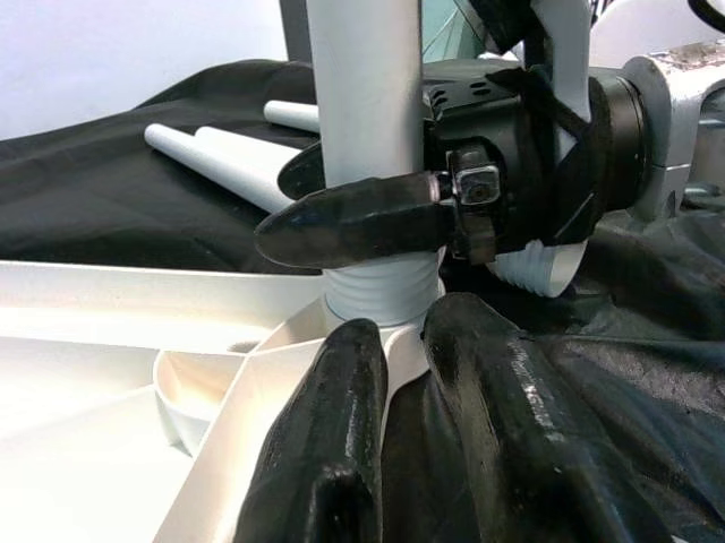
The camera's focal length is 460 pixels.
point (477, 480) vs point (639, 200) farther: Point (639, 200).
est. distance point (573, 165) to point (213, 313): 15.4 centimeters.
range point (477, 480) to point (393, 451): 7.7 centimeters.
